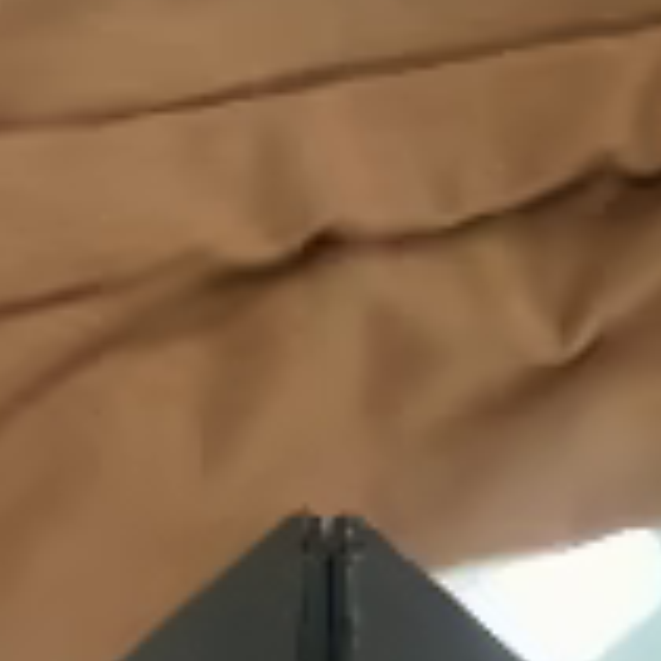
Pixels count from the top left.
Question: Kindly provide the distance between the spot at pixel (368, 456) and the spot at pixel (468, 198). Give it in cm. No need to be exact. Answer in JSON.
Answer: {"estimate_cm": 7}

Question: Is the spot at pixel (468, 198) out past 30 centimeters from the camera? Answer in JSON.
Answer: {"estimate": true}

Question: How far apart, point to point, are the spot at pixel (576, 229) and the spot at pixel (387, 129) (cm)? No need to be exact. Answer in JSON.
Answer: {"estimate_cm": 7}

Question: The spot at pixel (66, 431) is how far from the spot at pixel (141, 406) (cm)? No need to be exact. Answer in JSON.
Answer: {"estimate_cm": 2}

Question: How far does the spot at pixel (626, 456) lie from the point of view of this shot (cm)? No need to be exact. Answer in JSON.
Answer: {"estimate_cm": 42}

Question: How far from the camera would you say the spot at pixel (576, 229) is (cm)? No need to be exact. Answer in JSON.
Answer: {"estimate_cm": 41}

